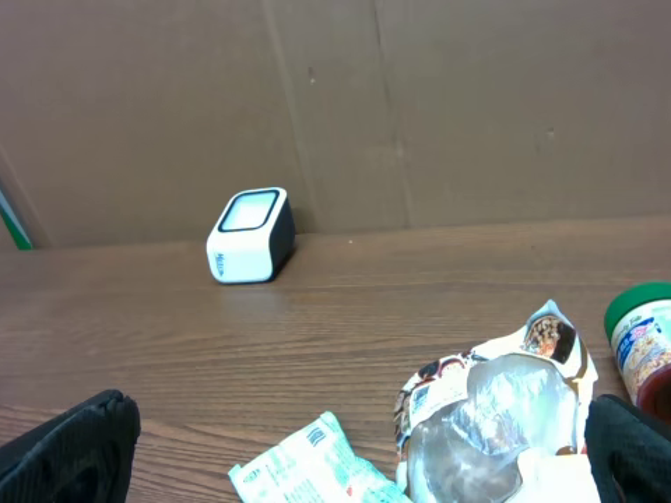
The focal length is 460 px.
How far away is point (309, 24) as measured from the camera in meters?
0.56

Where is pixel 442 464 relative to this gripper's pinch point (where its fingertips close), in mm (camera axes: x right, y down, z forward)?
(54, 87, 159)

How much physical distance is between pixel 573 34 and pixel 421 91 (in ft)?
0.59

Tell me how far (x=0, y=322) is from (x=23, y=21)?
458 millimetres

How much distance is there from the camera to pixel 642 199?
52.1 cm

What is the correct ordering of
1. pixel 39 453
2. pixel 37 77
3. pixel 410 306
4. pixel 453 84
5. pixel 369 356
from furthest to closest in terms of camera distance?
pixel 37 77 > pixel 453 84 > pixel 410 306 > pixel 369 356 > pixel 39 453

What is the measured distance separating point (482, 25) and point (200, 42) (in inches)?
14.83

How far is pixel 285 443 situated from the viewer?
0.31m

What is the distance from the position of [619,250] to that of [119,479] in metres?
0.52

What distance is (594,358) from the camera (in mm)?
339

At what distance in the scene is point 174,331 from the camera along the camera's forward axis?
1.722ft

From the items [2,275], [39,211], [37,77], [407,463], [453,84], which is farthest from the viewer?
[39,211]

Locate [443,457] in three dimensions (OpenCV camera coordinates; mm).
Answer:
(62, 118, 255)

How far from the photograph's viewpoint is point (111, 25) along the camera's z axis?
675 millimetres

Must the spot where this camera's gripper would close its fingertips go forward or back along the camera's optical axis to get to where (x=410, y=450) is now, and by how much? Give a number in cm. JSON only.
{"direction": "forward", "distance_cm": 18.6}

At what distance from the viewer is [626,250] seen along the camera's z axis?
0.47 m

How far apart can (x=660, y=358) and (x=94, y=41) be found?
803 millimetres

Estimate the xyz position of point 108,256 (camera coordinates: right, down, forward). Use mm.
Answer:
(-393, 8, 821)

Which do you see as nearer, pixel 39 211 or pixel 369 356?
pixel 369 356

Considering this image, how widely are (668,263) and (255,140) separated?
0.54 metres

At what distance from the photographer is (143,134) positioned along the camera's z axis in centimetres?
74.9

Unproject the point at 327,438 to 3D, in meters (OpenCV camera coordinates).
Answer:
(-0.004, 0.124, 0.303)

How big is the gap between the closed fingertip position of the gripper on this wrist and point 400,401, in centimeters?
26.2

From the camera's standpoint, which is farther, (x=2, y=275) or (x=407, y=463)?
(x=2, y=275)

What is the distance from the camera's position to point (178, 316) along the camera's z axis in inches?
21.96

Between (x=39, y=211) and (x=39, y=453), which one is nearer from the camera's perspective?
(x=39, y=453)

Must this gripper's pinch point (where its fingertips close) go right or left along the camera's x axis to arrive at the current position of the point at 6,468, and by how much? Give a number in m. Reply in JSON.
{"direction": "left", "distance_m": 0.053}
